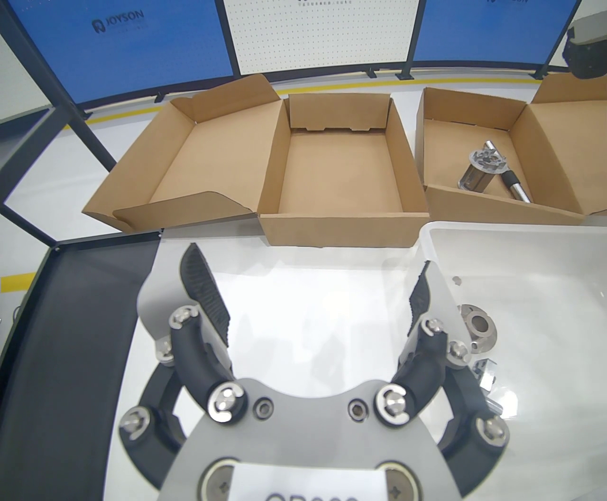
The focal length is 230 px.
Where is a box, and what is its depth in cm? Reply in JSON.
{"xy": [323, 167], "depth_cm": 41.6}
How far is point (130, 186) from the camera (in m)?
0.344
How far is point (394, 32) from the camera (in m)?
1.522
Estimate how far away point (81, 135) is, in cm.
37.0
